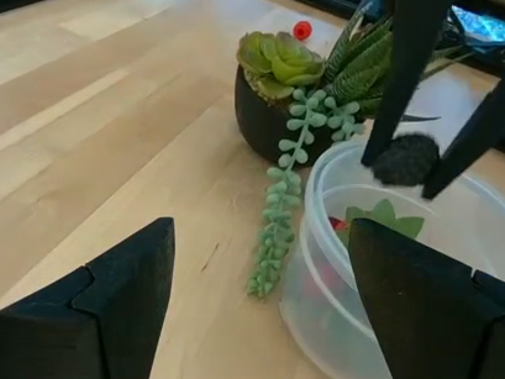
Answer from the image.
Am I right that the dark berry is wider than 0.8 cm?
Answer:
yes
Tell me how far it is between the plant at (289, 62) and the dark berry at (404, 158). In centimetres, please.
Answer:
13.2
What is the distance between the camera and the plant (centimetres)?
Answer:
27.3
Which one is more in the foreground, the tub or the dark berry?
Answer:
dark berry
